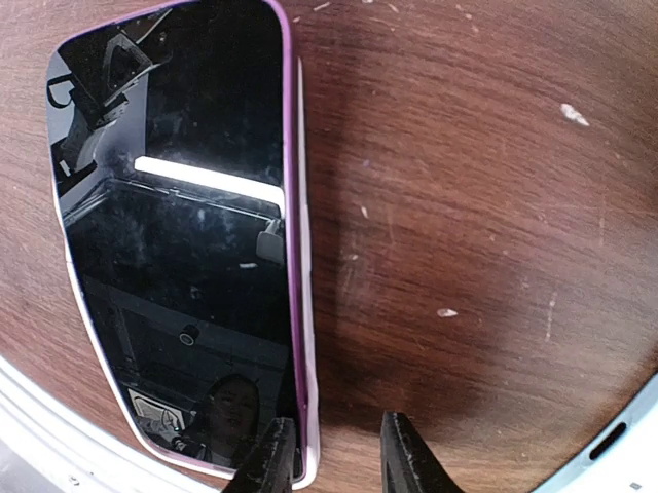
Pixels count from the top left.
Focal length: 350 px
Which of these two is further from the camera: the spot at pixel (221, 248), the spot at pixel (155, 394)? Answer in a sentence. From the camera's viewpoint, the farther of the spot at pixel (221, 248) and the spot at pixel (155, 394) is the spot at pixel (155, 394).
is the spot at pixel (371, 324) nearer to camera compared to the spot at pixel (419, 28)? Nope.
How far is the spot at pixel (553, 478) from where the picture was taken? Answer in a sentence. The spot at pixel (553, 478) is at a depth of 0.099 meters.
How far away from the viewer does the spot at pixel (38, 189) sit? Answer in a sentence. The z-distance from the camera to the spot at pixel (38, 189) is 0.104 meters.
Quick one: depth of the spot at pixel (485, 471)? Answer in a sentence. From the viewpoint of this photo, the spot at pixel (485, 471) is 0.104 meters away.
